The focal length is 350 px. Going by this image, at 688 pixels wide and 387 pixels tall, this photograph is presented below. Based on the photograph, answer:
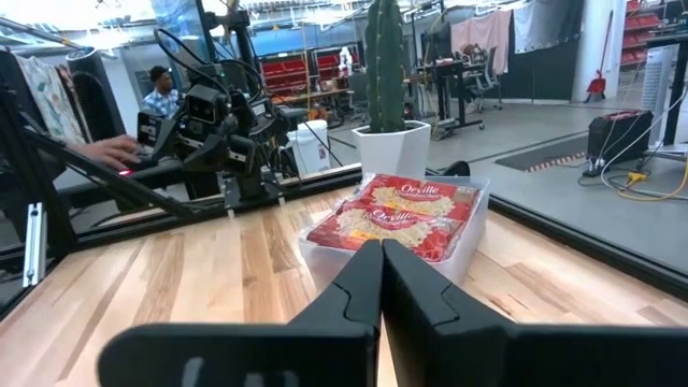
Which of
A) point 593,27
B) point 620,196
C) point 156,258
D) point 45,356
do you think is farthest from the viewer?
point 593,27

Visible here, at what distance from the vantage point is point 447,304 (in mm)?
66

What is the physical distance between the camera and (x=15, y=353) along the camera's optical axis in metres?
0.399

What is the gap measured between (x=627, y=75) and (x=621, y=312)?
607.9 centimetres

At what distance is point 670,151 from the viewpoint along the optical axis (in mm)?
2753

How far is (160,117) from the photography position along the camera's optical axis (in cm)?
54.6

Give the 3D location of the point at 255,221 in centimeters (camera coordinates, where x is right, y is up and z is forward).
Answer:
(-18.1, -4.9, 68.3)

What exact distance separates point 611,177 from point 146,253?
3270mm

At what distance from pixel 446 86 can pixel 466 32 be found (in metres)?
0.804

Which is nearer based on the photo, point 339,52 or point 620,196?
point 620,196

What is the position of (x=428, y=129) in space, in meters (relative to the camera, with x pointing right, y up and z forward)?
(0.139, 0.116, 0.606)

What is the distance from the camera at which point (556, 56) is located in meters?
4.927

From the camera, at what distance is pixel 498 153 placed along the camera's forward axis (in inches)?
145.11

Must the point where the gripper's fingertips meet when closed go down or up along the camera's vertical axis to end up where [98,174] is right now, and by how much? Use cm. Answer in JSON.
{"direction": "up", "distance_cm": 6.0}

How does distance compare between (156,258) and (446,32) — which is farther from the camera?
(446,32)

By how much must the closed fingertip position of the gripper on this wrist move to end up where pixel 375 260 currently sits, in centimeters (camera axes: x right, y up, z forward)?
(-0.4, 0.3, -2.1)

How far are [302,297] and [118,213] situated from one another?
0.636 m

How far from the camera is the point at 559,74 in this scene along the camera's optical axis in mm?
4986

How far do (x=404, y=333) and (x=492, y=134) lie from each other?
4763 mm

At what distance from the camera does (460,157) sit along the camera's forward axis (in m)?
3.719

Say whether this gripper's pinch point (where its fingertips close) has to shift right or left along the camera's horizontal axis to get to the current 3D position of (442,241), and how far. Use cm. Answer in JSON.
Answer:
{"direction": "right", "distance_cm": 8.9}

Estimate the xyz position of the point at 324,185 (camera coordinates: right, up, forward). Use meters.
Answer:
(-0.054, 0.026, 0.799)

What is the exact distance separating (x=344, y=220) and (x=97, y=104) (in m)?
1.565

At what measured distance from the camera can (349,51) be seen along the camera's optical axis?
485.1 centimetres

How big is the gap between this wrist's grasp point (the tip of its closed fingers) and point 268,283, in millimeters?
384

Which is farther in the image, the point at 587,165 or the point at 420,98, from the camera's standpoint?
the point at 420,98

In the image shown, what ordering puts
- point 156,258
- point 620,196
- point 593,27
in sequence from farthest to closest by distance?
point 593,27 → point 620,196 → point 156,258
